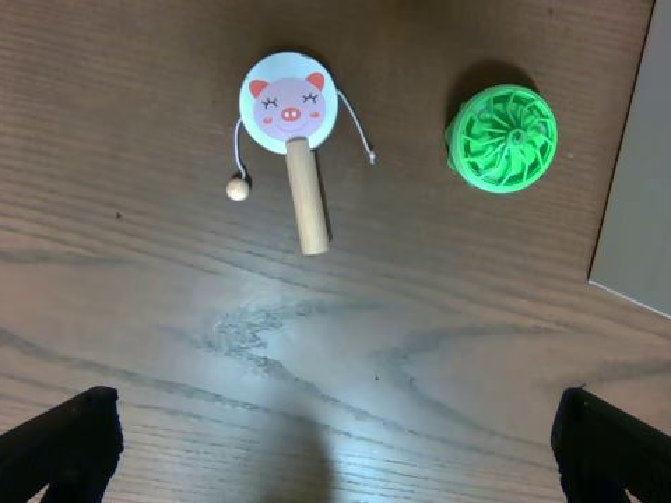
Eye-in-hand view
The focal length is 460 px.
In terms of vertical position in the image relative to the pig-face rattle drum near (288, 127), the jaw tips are further down.
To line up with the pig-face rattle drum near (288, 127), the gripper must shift left.
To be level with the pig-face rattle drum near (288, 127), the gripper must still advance 16 centimetres.
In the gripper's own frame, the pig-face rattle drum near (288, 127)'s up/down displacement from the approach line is 3 centimetres up.
